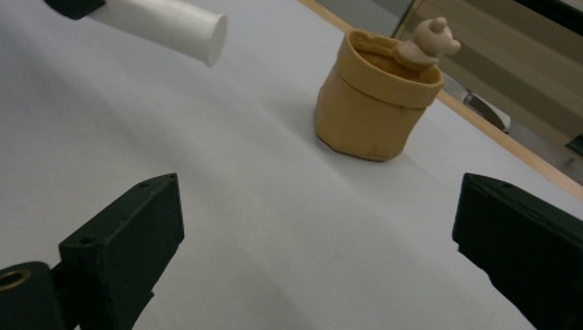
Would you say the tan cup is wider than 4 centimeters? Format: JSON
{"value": true}

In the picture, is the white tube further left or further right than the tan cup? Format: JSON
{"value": "left"}

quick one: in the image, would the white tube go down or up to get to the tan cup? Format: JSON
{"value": "down"}

